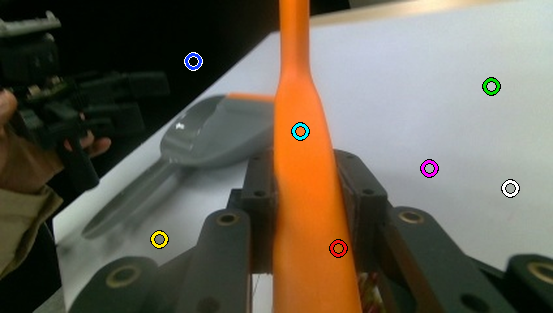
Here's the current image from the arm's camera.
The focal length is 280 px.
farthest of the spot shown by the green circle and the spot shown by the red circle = the spot shown by the green circle
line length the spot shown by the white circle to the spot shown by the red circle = 147 millimeters
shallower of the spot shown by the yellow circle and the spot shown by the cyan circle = the spot shown by the cyan circle
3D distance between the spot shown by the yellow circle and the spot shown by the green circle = 314 millimeters
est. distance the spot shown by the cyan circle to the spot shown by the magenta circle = 141 millimeters
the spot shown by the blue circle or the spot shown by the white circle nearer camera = the spot shown by the white circle
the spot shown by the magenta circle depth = 194 millimeters
